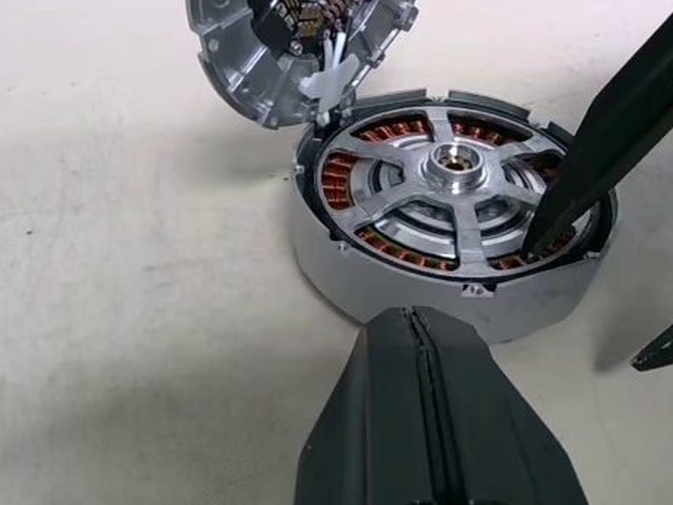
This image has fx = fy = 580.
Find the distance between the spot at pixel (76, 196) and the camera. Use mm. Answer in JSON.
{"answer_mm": 199}
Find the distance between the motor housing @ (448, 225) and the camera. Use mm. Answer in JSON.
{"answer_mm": 163}
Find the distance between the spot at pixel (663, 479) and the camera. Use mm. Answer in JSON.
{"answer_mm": 130}
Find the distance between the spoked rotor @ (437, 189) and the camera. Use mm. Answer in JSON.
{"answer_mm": 170}
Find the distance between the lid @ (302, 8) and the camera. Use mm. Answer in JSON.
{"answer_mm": 166}
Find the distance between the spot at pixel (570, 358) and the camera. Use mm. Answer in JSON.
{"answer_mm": 155}
